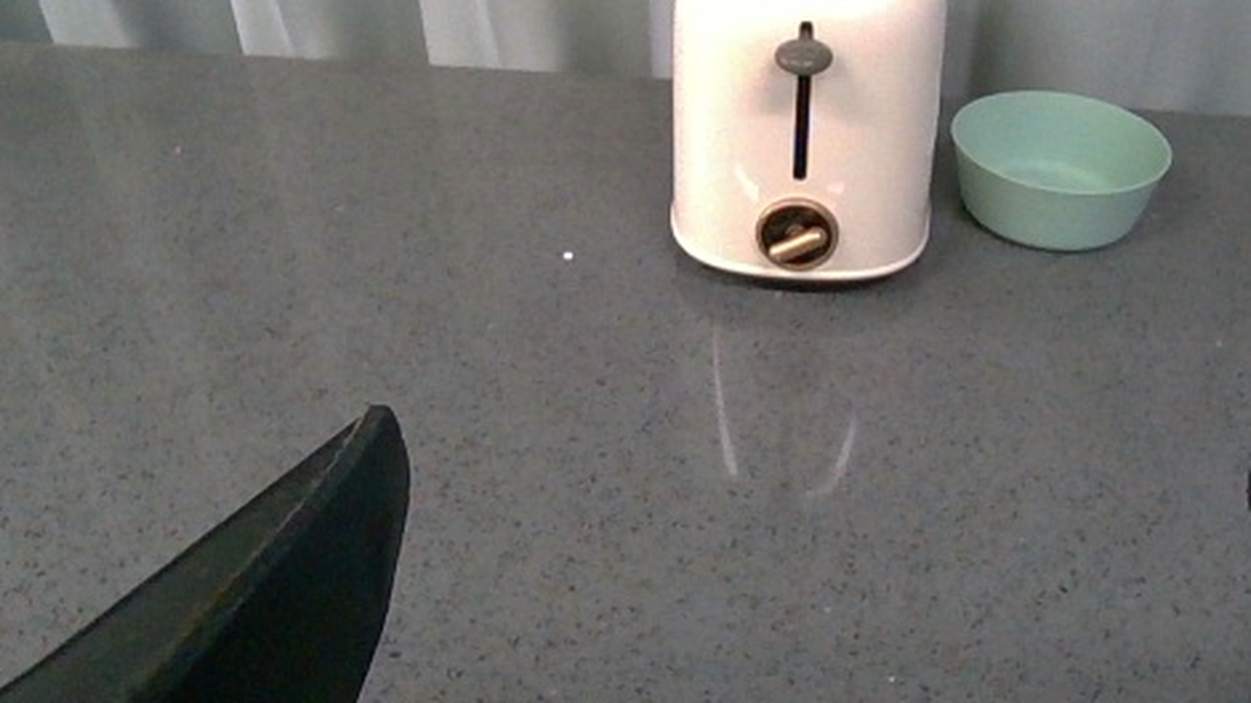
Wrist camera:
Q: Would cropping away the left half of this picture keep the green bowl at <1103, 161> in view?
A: yes
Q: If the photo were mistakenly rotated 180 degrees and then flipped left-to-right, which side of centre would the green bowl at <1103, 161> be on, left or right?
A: right
